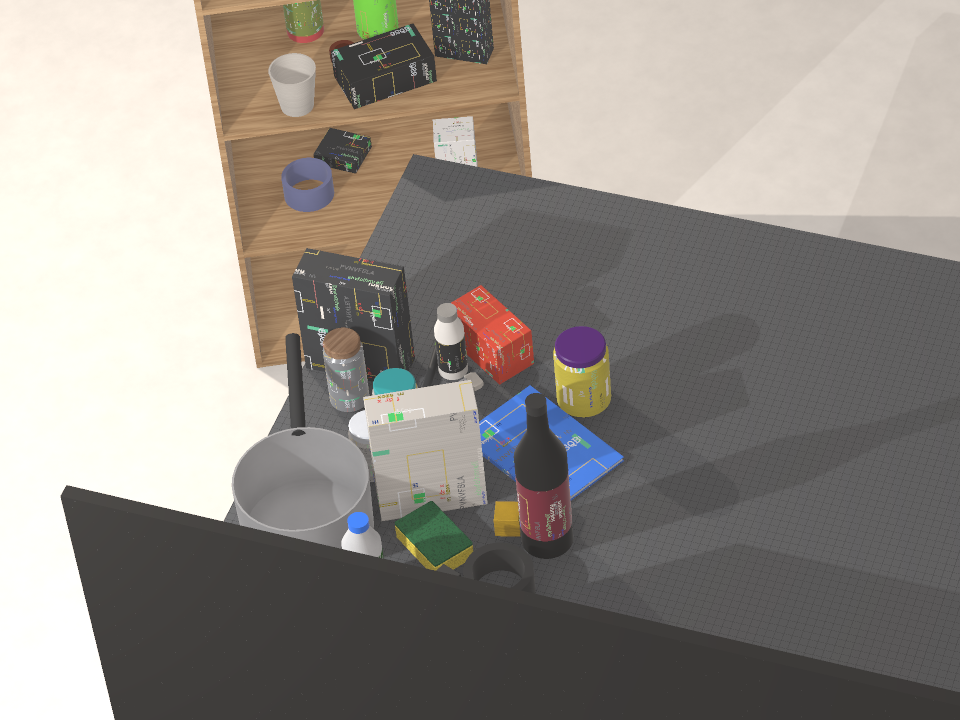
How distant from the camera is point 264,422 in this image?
20.584 ft

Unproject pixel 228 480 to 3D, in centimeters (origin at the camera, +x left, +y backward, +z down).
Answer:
(45.1, -618.4, 21.6)

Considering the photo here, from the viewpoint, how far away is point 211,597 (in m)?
4.575

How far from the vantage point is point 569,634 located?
4.361 metres

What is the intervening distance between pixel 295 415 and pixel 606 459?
0.467 meters

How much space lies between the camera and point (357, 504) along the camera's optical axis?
16.291 ft

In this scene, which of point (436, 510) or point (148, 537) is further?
point (436, 510)

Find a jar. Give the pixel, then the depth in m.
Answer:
[582, 371], 5.122 m

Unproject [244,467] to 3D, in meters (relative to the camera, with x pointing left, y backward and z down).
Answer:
(0.345, -5.053, 0.157)

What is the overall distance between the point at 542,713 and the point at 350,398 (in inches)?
33.77

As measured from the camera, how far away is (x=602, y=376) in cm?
514.7

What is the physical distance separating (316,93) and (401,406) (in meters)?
1.181

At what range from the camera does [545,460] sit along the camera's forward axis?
487.4 cm

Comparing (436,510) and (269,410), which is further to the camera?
(269,410)

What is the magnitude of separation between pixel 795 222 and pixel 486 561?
1.739 m

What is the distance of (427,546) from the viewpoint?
5005 mm

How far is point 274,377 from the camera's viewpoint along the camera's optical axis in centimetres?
634.8

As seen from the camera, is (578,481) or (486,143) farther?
(486,143)

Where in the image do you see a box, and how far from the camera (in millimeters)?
[354,307], 5166 millimeters
